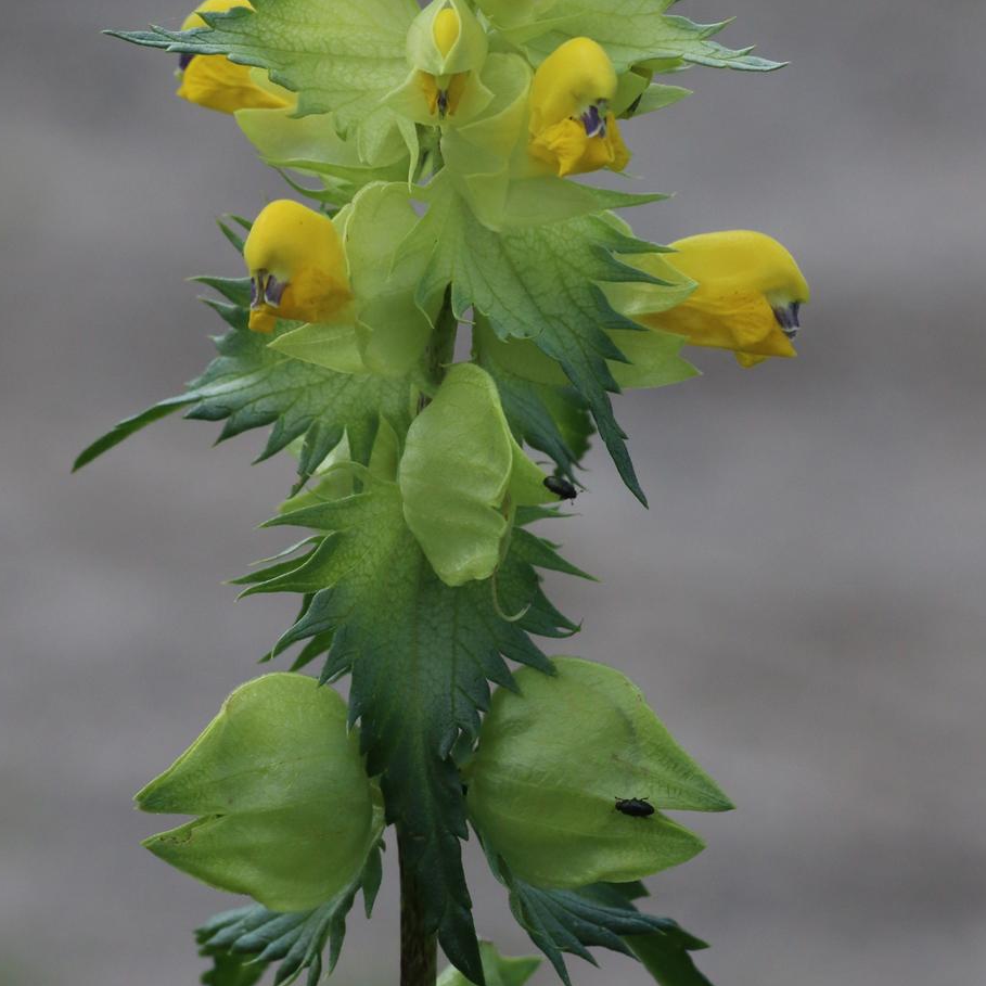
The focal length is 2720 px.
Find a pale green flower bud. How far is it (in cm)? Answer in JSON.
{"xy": [580, 780], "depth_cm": 18.4}
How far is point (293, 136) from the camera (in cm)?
19.6
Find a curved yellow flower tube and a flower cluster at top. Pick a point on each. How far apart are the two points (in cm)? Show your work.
Curved yellow flower tube: pixel (738, 295), depth ~ 19.1 cm
Flower cluster at top: pixel (479, 75), depth ~ 18.3 cm
Gap across the image ~ 2.3 cm
Depth gap = 19.1 - 18.3 = 0.8 cm
Straight-line distance = sqrt(gap across the image**2 + depth gap**2) = sqrt(2.3**2 + 0.8**2) = 2.4 cm
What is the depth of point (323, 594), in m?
0.184
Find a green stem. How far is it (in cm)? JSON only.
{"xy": [409, 883], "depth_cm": 18.8}
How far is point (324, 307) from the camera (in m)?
0.184
